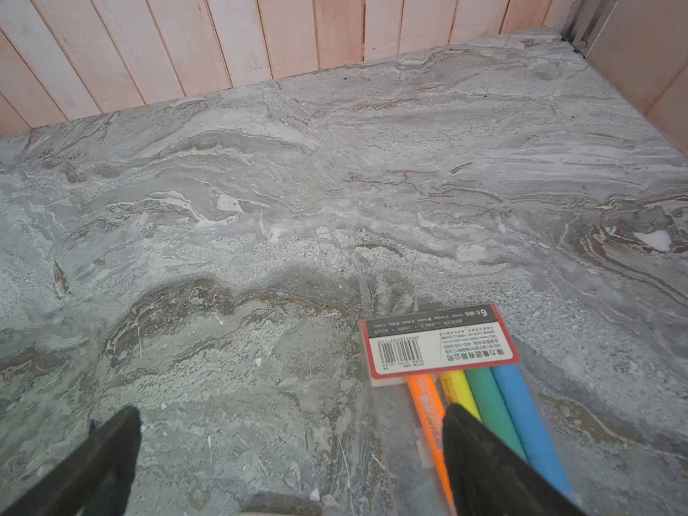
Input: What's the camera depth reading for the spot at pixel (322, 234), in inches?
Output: 11.4 inches
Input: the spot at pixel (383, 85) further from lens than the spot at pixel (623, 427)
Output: yep
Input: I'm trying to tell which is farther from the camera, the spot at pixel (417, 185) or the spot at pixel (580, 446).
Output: the spot at pixel (417, 185)
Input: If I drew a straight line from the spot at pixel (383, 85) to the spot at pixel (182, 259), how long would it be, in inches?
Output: 12.5 inches
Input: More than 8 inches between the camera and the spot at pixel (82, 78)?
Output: yep
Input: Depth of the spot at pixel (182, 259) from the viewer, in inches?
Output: 11.0 inches
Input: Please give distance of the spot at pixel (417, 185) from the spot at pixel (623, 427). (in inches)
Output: 8.2 inches
